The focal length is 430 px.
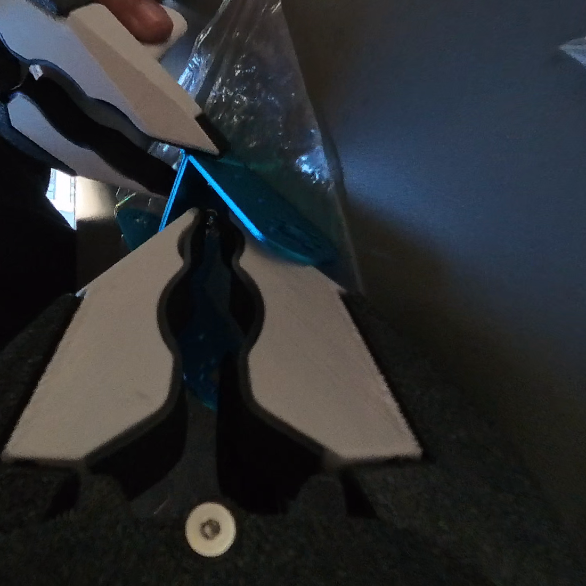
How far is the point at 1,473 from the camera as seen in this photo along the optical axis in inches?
2.25

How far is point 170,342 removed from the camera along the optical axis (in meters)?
0.082

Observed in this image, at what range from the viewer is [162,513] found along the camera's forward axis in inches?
7.67

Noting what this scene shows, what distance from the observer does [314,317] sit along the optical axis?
92 mm

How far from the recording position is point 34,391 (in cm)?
6.8

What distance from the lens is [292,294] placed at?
0.317 ft

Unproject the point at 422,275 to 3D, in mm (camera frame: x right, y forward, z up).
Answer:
(27, 101, 5)

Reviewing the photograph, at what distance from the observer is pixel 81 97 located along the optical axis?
0.524 ft

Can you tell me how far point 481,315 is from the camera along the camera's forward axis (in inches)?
3.62

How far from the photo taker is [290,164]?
136 millimetres

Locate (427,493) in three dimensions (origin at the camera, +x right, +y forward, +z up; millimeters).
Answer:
(17, 66, -27)
